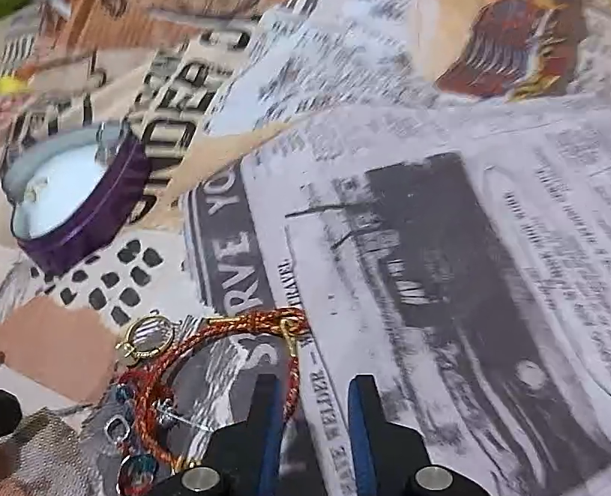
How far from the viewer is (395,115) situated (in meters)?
0.255

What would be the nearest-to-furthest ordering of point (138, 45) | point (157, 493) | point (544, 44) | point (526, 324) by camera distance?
point (157, 493) → point (526, 324) → point (544, 44) → point (138, 45)

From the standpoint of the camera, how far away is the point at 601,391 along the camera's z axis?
0.152 m

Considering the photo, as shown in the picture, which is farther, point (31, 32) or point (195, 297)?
point (31, 32)

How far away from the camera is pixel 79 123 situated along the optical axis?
322 millimetres

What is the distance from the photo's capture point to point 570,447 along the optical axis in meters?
0.136

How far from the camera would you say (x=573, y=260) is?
192 millimetres

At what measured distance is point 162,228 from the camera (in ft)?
0.672

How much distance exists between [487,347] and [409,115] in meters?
0.144

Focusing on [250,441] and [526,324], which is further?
[526,324]

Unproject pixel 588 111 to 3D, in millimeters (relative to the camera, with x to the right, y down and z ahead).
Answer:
(194, -97, 266)

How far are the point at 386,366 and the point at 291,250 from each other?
0.063m

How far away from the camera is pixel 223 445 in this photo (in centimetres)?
9.0

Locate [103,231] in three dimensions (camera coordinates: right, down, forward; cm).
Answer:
(-11.7, -1.0, 25.0)

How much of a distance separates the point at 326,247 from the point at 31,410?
0.460 feet

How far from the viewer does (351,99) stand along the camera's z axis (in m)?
0.257

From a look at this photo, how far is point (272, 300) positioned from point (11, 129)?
0.298m
